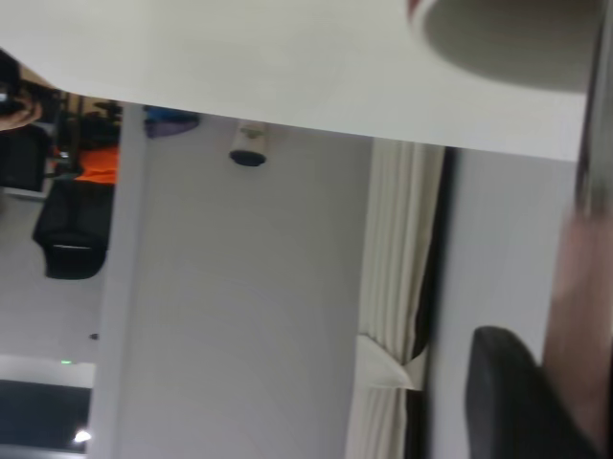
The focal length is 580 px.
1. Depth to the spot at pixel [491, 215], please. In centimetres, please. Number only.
98.9
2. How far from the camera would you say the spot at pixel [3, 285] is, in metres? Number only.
3.418
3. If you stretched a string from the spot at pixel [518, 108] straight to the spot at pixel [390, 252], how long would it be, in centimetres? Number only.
84.4
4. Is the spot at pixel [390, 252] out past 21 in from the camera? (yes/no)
Yes
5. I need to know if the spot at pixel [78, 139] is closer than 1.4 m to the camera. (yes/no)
No
